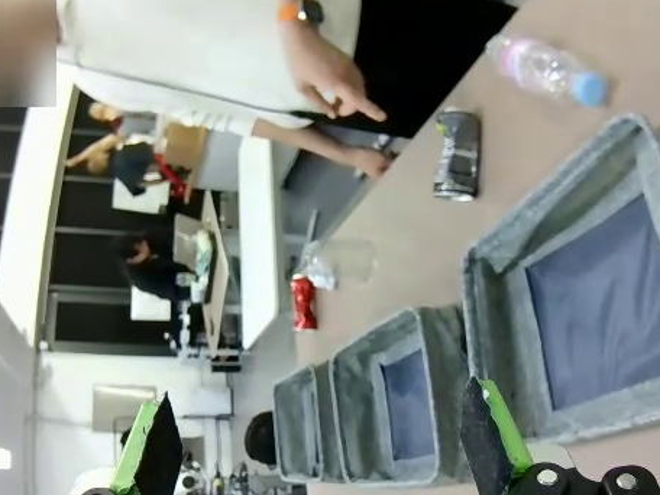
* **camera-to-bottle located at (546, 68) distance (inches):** 19.5
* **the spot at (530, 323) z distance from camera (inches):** 21.3
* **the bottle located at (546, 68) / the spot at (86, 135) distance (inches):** 221.6
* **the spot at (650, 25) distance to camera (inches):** 15.7
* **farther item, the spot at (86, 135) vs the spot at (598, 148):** spot at (86, 135)
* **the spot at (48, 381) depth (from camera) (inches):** 191.3
